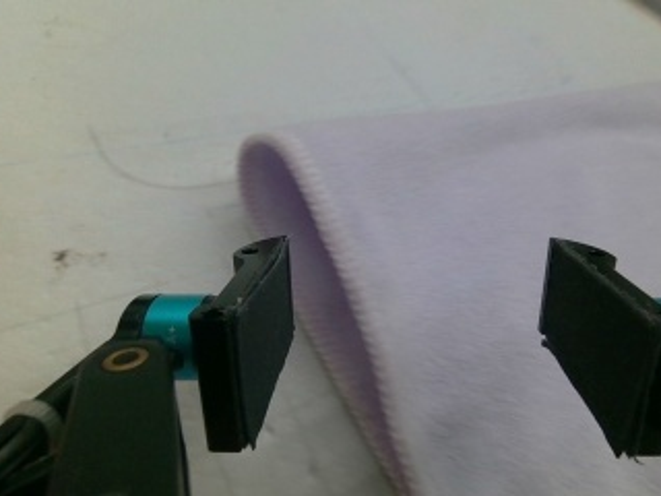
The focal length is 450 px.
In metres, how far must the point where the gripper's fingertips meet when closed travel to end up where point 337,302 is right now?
0.020

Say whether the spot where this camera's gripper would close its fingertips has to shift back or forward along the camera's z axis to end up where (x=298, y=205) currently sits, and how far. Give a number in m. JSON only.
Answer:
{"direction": "forward", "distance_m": 0.021}

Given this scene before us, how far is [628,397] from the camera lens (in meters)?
0.065

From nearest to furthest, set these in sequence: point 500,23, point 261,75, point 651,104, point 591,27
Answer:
point 261,75, point 651,104, point 500,23, point 591,27

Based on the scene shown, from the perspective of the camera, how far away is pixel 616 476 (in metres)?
0.121

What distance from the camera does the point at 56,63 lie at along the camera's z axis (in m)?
0.180

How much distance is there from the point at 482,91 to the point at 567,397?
0.174m

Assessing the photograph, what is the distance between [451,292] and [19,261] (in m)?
0.121

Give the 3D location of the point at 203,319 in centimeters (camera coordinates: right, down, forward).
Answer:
(-1.8, 1.0, 6.8)

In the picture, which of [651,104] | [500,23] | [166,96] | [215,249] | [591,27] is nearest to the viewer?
[215,249]

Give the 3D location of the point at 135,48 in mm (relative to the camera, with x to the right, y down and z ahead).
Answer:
(-81, -84, 196)

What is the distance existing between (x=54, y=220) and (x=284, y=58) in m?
0.126

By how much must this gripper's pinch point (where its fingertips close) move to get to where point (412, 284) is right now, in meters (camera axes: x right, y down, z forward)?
(0.003, 0.003, 0.018)

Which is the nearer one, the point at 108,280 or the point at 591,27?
the point at 108,280

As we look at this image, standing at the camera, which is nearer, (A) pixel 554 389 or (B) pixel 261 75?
(A) pixel 554 389

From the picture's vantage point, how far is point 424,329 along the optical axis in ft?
0.388

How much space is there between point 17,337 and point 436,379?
103 mm

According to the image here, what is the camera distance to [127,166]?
156mm

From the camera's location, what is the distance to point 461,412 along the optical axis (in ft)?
0.345

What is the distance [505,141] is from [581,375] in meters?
0.143

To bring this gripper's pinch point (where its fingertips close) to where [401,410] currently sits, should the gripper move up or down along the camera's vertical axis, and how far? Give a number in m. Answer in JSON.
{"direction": "down", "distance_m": 0.028}

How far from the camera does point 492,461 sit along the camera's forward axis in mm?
99

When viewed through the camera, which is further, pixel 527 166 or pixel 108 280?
pixel 527 166

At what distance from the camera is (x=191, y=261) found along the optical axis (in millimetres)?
139

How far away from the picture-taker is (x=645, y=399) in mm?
63

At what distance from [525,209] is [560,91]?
129 millimetres

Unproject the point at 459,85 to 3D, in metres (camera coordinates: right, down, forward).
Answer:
(0.070, -0.088, 0.237)
